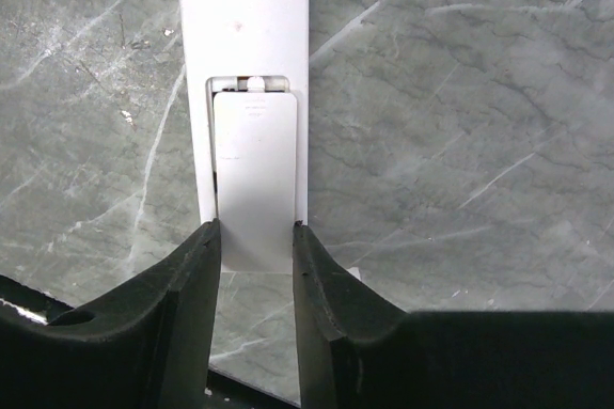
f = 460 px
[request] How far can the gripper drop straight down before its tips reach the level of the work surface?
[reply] 2.4 centimetres
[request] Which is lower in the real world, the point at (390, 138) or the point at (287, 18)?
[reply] The point at (390, 138)
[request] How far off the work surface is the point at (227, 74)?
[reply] 2.2 centimetres
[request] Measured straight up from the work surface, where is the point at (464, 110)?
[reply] 0.0 centimetres
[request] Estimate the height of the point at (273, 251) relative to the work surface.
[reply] 2.4 centimetres
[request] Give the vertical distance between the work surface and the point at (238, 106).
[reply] 2.4 centimetres
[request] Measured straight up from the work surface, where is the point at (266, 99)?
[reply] 2.4 centimetres
